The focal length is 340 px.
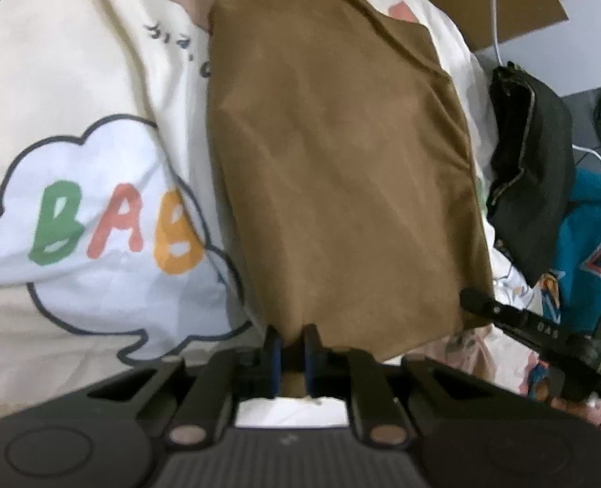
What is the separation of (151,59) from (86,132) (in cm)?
4.9

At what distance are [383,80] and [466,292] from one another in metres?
0.191

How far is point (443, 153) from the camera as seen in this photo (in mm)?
280

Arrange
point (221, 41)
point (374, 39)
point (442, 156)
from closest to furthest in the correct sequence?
point (221, 41) < point (374, 39) < point (442, 156)

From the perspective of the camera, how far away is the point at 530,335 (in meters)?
0.233

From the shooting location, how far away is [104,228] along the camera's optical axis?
0.125 m

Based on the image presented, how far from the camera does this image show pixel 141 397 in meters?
0.068

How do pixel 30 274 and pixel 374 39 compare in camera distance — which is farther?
pixel 374 39

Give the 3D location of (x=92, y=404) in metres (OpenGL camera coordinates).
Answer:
(-0.048, -0.037, -0.061)

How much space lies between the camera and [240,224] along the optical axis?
0.503ft

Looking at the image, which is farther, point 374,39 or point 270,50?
point 374,39

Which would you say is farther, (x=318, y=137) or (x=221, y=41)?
(x=318, y=137)

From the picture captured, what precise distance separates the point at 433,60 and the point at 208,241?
11.03 inches

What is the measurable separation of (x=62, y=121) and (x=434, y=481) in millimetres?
176

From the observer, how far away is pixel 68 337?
0.369 ft

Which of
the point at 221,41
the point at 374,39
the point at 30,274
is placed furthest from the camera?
the point at 374,39

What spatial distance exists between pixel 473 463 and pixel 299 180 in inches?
6.14

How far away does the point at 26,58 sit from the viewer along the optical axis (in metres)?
0.105

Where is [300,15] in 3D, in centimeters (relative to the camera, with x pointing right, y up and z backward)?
(0.1, 15.8, -19.7)

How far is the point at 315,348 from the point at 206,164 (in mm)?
101

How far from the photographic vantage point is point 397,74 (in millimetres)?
251

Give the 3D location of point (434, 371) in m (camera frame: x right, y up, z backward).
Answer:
(0.038, -0.035, -0.085)

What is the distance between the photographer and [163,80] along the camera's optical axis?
14.3cm
